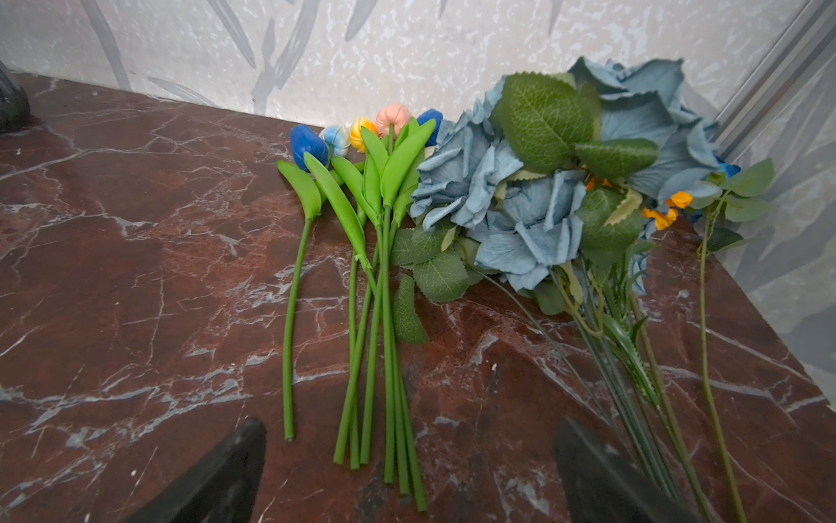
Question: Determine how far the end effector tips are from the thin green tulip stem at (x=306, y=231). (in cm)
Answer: 18.4 centimeters

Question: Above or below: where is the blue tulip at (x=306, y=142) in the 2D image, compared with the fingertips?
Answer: above

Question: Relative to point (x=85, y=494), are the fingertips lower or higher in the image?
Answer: higher

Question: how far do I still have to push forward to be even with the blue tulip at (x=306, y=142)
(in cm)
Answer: 23.4 centimeters

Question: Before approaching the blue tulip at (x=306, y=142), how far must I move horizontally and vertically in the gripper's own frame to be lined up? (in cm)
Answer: 10.0 centimeters left / 5.9 centimeters up

